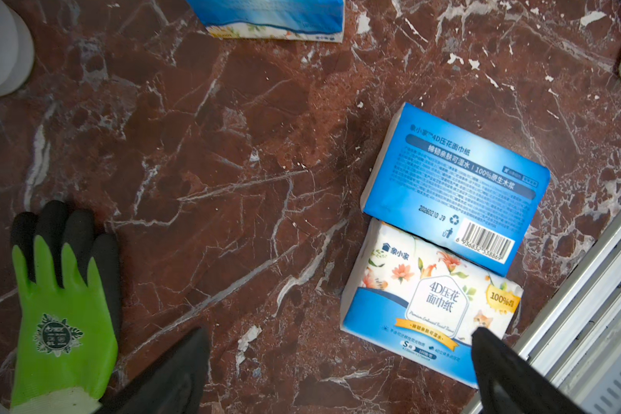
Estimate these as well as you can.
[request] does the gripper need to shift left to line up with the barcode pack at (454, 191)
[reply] no
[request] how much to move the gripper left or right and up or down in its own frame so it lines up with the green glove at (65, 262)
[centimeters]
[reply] left: 27 centimeters, down: 8 centimeters
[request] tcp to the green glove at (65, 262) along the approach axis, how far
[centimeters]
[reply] 14 centimeters
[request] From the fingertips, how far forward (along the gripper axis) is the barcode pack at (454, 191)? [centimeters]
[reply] 12 centimeters
